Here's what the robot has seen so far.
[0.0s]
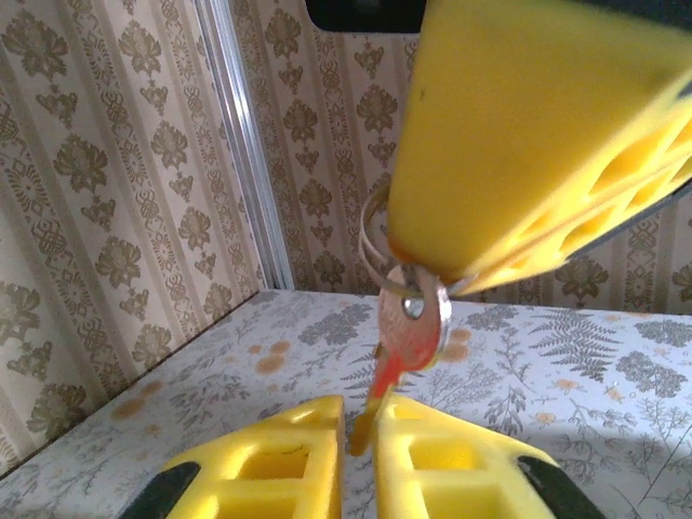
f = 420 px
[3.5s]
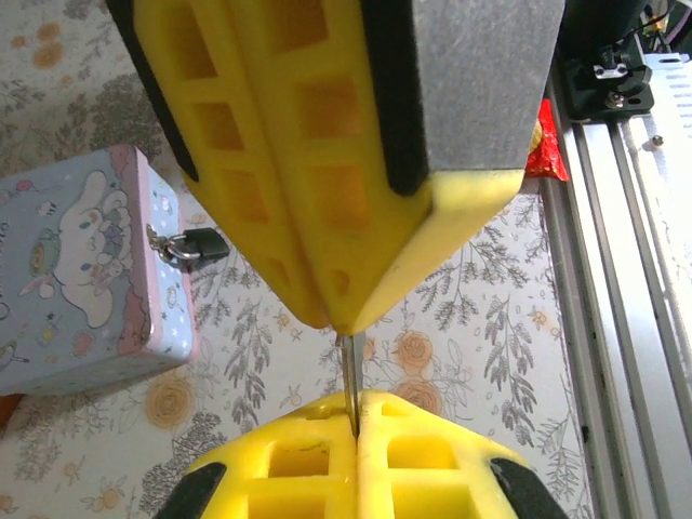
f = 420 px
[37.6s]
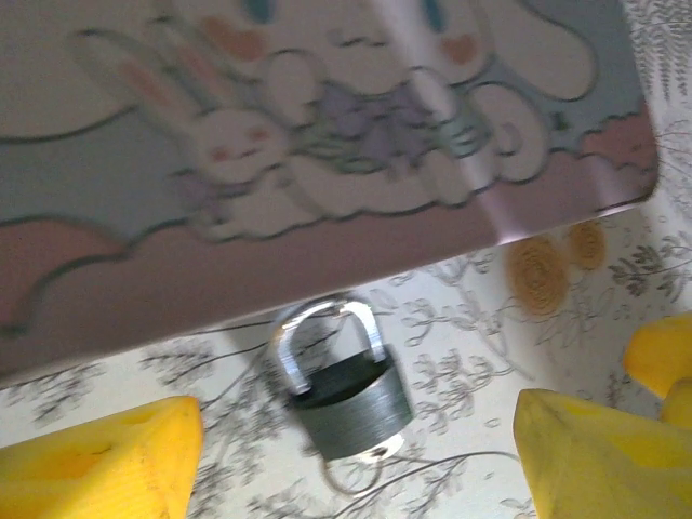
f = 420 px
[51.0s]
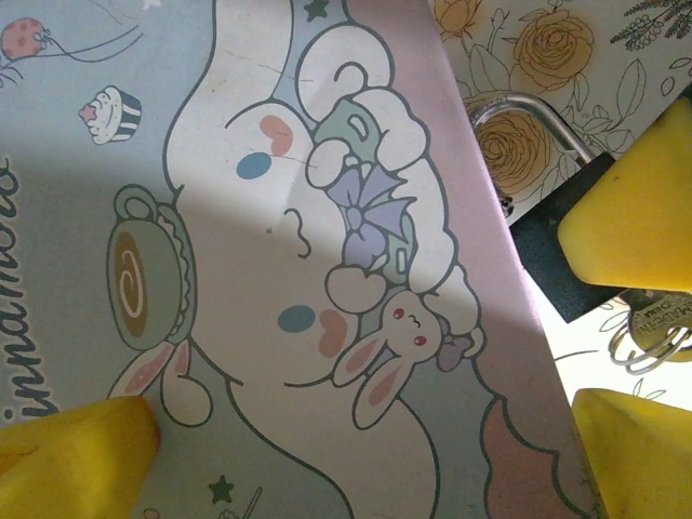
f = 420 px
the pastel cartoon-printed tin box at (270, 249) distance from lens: 8.6 centimetres
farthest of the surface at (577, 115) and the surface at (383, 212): The surface at (577, 115)
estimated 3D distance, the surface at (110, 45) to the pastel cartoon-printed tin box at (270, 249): 6.9 centimetres
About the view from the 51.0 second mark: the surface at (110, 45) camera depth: 10.4 centimetres
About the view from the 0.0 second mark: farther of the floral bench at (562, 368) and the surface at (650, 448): The floral bench at (562, 368)
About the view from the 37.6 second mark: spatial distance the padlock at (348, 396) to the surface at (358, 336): 3.5 centimetres
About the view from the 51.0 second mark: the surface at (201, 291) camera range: 9.0 centimetres
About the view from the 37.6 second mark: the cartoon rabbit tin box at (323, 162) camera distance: 6.4 centimetres
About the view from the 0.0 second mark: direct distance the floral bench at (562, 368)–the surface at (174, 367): 50.6 centimetres
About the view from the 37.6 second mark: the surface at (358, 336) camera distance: 14.6 centimetres
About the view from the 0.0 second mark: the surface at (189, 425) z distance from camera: 47.7 centimetres
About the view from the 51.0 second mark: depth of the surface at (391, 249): 8.2 centimetres
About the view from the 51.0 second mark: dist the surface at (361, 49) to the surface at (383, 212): 3.5 centimetres
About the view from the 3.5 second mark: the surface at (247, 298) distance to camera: 35.9 centimetres
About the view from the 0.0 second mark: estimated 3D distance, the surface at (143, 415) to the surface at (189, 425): 7.4 centimetres
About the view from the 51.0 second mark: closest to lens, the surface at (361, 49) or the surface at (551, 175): The surface at (361, 49)
